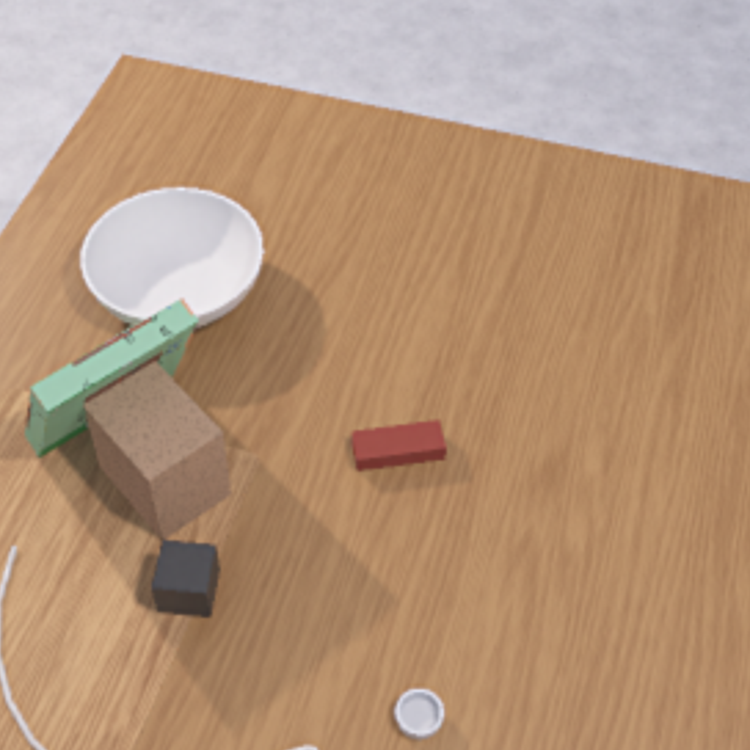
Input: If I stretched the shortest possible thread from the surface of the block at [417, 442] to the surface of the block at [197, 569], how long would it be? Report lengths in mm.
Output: 134
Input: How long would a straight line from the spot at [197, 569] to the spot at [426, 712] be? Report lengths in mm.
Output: 187
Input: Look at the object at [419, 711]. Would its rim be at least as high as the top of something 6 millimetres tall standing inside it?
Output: yep
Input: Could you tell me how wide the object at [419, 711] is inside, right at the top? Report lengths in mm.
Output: 28
